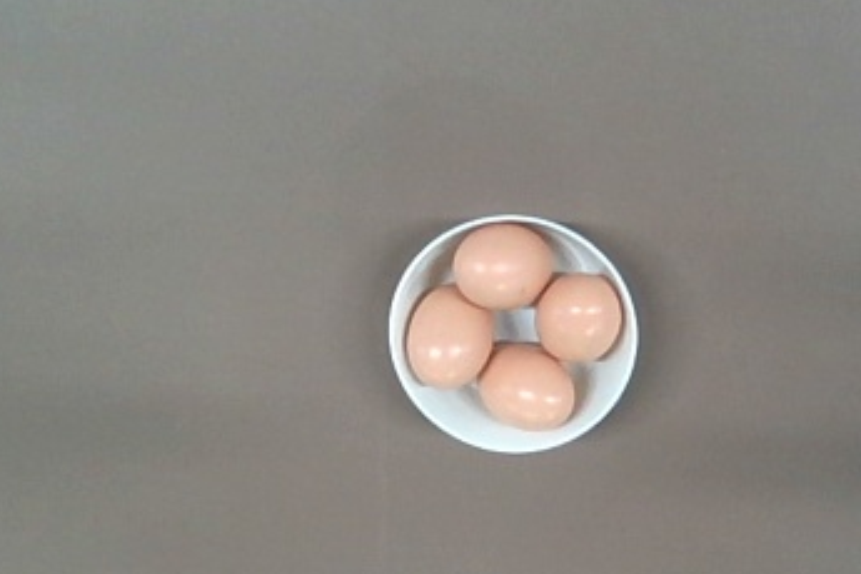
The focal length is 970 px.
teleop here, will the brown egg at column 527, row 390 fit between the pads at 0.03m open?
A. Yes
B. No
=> B
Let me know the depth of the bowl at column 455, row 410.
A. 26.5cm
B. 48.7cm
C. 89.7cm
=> B
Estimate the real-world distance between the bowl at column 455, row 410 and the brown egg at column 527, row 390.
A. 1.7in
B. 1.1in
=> A
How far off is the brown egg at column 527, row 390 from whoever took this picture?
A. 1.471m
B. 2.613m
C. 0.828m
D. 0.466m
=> D
